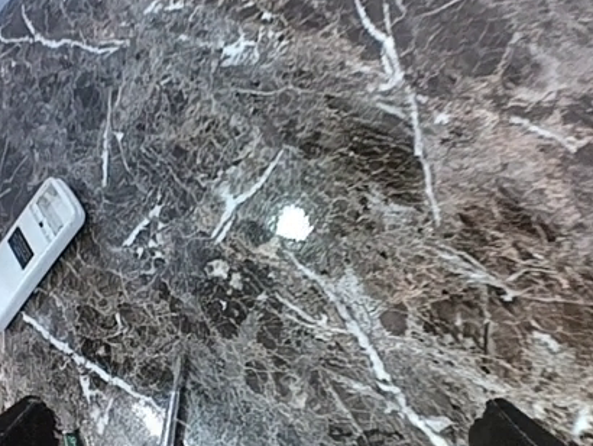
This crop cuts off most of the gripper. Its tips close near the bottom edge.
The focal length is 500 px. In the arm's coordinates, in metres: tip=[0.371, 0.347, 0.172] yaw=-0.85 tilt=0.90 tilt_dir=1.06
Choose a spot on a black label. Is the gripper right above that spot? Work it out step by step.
Black label: at (19, 245)
Where the gripper would land: (394, 394)
Offset right in the image ≈ -0.274 m
Offset up in the image ≈ 0.103 m
Image right, in the arm's axes = (cos(yaw), sin(yaw)) = (cos(-0.85), sin(-0.85)) = (0.660, -0.751)
Image up, in the arm's axes = (-sin(yaw), cos(yaw)) = (0.751, 0.660)
Move = offset right × image right + offset up × image up = -0.274 × (0.660, -0.751) + 0.103 × (0.751, 0.660) = (-0.103, 0.274) m
Goal = tip + move = (0.371, 0.347) + (-0.103, 0.274) = (0.268, 0.621) m
Length of the move = √((-0.103)² + 0.274²) = 0.293 m
Lined up (within 0.02 m)? 0.293 ≥ 0.02, so no
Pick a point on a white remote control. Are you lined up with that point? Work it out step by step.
White remote control: at (51, 217)
Where the gripper would land: (394, 394)
Offset right in the image ≈ -0.243 m
Offset up in the image ≈ 0.123 m
Image right, in the arm's axes = (cos(yaw), sin(yaw)) = (cos(-0.85), sin(-0.85)) = (0.660, -0.751)
Image up, in the arm's axes = (-sin(yaw), cos(yaw)) = (0.751, 0.660)
Move = offset right × image right + offset up × image up = -0.243 × (0.660, -0.751) + 0.123 × (0.751, 0.660) = (-0.068, 0.264) m
Goal = tip + move = (0.371, 0.347) + (-0.068, 0.264) = (0.303, 0.611) m
Length of the move = √((-0.068)² + 0.264²) = 0.273 m
Lined up (within 0.02 m)? 0.273 ≥ 0.02, so no
